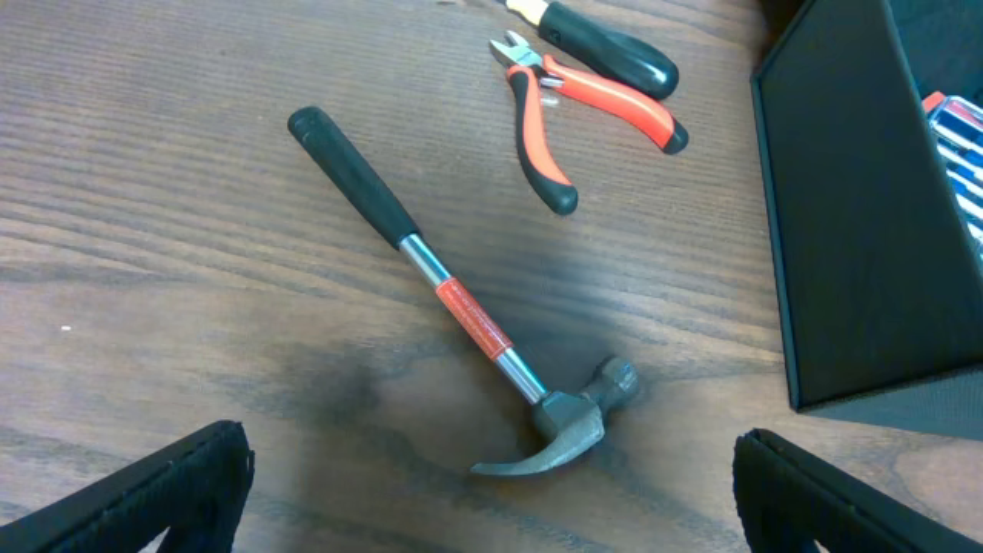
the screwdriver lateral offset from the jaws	right by 0.059 m
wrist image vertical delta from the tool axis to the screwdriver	up by 0.063 m
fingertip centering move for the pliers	right by 0.021 m; up by 0.056 m
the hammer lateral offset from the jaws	right by 0.025 m
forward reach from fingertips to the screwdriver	0.196 m
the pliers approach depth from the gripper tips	0.192 m
